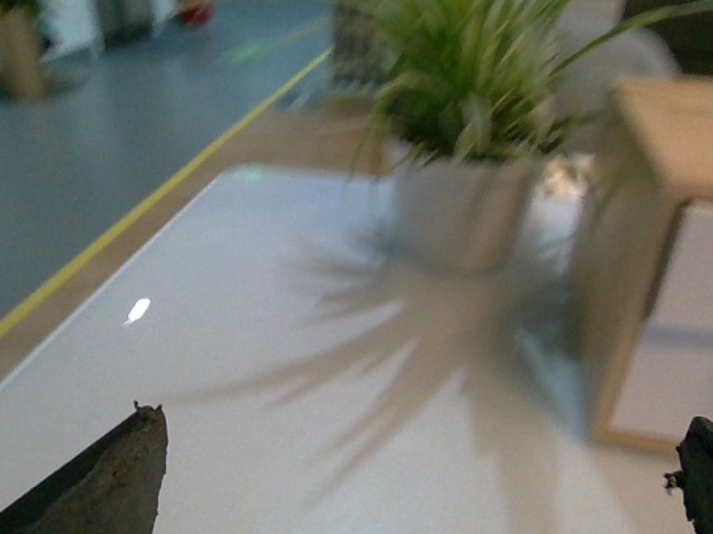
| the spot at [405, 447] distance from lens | 45.1 centimetres |
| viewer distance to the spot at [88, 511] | 7.5 centimetres |
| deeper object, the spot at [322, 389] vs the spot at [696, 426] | the spot at [322, 389] |
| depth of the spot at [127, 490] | 8.4 centimetres |
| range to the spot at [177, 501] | 40.2 centimetres |
